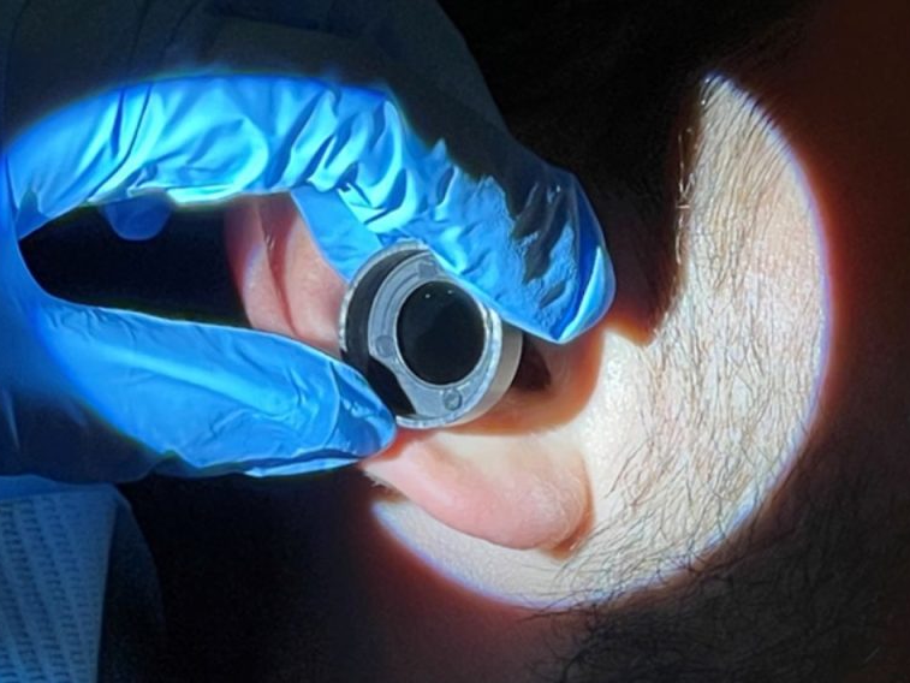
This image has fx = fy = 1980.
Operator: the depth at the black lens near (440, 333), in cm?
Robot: 25.8 cm.
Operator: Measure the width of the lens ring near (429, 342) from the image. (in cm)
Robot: 2.4 cm.
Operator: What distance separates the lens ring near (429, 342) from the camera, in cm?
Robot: 25.9 cm.
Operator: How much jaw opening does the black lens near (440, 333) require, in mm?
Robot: 13 mm.
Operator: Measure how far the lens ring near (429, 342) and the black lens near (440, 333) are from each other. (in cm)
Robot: 0.2 cm.
